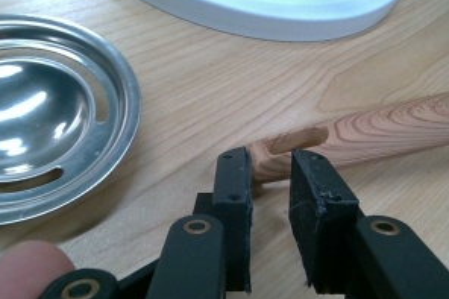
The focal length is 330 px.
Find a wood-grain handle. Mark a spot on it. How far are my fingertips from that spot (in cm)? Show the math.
Where the fingertips would meet: pixel (264, 193), depth ≈ 11.4 cm
Wood-grain handle: pixel (393, 129), depth ≈ 11.2 cm
Ahead = object depth - fingertip depth = 11.2 - 11.4 = -0.2 cm
Right of the fingertips ≈ 4.4 cm
Down from the fingertips ≈ -2.2 cm
Straight-line distance = √(ahead² + right² + down²) = √((-0.2)² + 4.4² + (-2.2)²) = 4.9 cm
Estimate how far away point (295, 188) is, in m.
0.089
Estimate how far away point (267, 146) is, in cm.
9.9
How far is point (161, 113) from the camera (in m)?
0.120
